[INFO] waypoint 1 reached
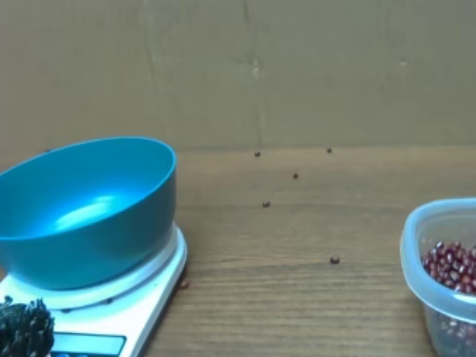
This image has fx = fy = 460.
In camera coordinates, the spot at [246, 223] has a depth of 48.1 centimetres.
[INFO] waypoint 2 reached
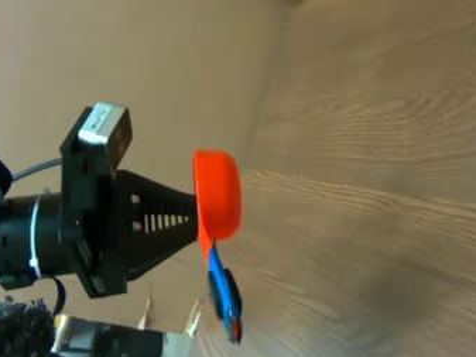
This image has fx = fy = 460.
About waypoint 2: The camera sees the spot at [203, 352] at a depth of 89.6 centimetres.
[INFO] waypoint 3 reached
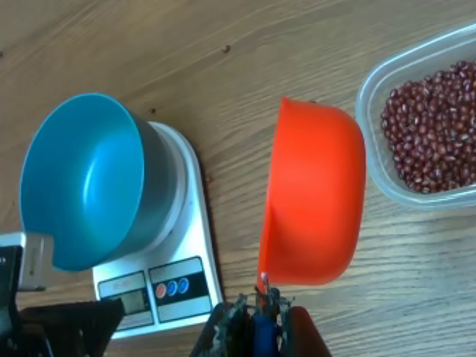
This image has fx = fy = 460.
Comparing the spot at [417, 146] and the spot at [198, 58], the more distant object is the spot at [198, 58].
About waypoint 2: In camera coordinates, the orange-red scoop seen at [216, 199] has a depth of 28.8 centimetres.
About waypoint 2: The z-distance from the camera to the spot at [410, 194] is 51.4 centimetres.
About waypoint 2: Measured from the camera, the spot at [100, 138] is 33.5 centimetres away.
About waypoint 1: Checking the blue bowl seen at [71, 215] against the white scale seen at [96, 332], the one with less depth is the white scale.
